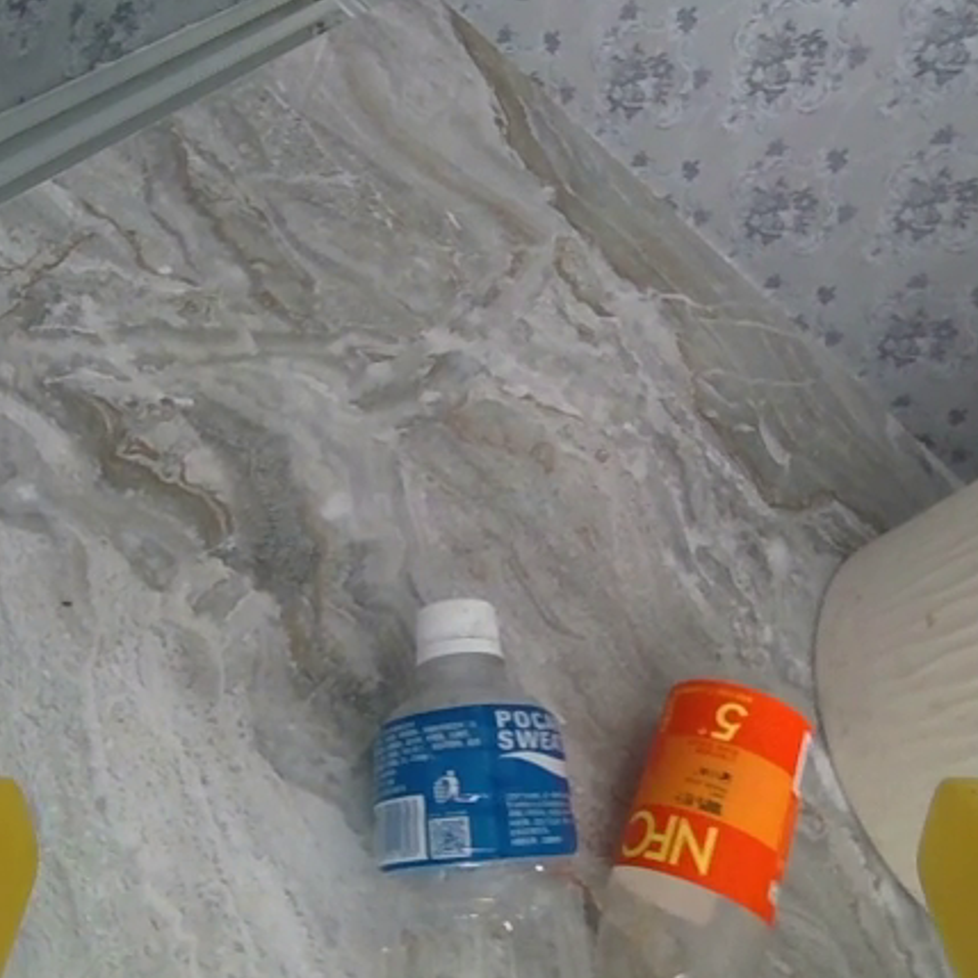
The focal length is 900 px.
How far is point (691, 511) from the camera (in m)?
0.449
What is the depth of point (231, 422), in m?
0.358
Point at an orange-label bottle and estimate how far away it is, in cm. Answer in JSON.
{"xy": [716, 805], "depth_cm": 31.4}
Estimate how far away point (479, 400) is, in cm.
41.9
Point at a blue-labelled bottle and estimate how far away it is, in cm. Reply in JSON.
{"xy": [489, 947], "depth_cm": 31.4}
